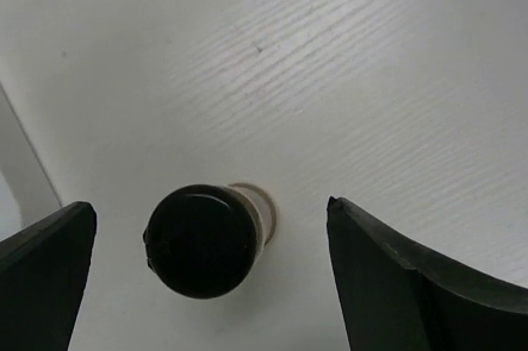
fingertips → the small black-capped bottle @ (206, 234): 2 centimeters
